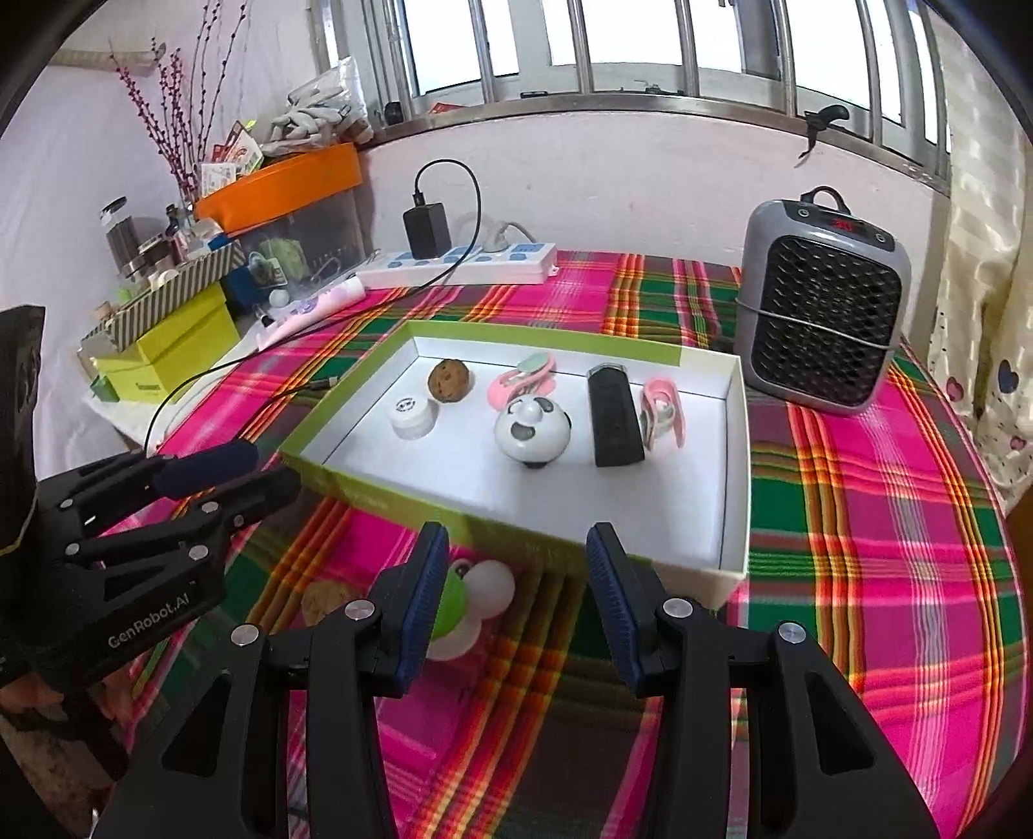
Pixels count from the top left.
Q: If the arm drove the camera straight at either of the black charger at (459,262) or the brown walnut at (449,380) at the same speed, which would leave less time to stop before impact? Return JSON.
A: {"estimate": "the brown walnut"}
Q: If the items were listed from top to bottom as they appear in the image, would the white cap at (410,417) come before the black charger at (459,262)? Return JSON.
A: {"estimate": "no"}
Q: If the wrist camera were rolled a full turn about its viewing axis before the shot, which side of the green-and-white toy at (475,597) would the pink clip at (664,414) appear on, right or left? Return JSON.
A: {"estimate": "right"}
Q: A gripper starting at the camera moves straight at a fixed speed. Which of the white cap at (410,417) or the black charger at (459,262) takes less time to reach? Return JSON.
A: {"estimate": "the white cap"}
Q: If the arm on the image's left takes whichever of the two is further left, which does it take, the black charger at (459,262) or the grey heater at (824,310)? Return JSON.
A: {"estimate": "the black charger"}
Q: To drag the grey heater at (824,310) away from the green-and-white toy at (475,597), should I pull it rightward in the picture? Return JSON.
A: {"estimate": "yes"}
